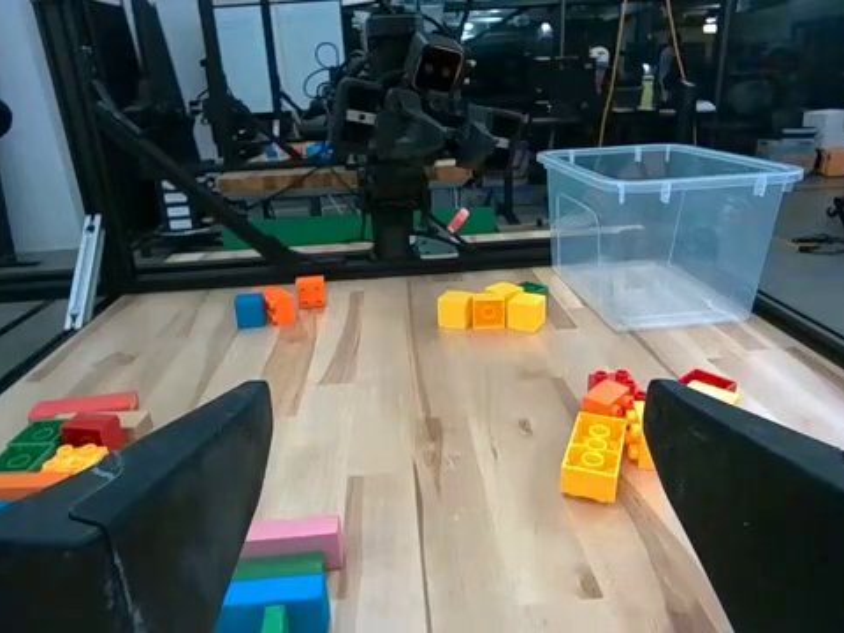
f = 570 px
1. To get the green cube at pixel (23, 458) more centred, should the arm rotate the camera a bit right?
no
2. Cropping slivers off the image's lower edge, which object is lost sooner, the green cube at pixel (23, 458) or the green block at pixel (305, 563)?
the green block
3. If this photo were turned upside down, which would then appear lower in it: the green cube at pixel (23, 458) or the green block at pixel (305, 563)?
the green cube
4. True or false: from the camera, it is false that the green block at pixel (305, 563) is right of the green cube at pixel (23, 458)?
false
